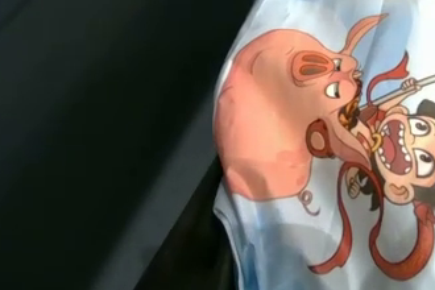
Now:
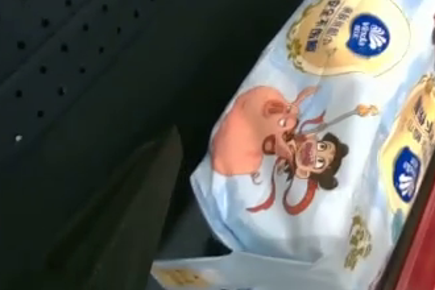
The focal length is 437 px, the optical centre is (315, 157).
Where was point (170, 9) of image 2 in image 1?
out of view
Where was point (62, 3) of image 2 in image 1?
out of view
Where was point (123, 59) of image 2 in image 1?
out of view
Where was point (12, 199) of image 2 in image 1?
out of view
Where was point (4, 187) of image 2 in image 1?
out of view
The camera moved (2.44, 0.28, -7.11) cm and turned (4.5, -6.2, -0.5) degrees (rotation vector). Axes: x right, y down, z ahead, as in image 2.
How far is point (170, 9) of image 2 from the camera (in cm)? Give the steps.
Same point in image 1: out of view, so can't triangulate
Depth by eye: about 42.0 cm
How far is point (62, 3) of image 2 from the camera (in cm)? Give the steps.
Same point in image 1: out of view, so can't triangulate
Depth by eye: about 34.3 cm
